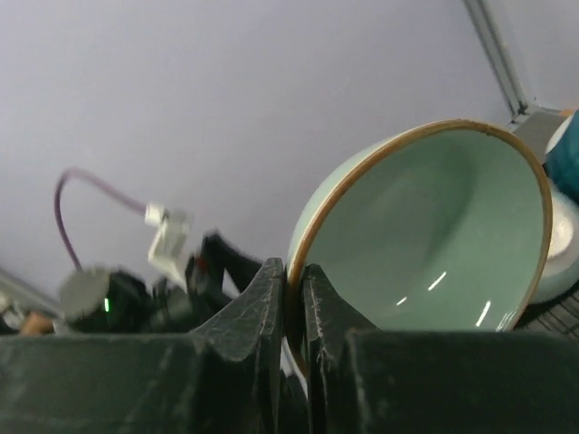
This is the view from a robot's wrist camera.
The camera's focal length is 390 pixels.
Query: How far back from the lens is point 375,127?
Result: 32.4 inches.
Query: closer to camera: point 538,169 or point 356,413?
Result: Point 356,413.
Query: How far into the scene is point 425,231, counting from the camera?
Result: 7.4 inches.
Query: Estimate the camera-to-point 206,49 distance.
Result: 26.6 inches.
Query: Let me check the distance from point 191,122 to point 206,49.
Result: 5.1 inches.
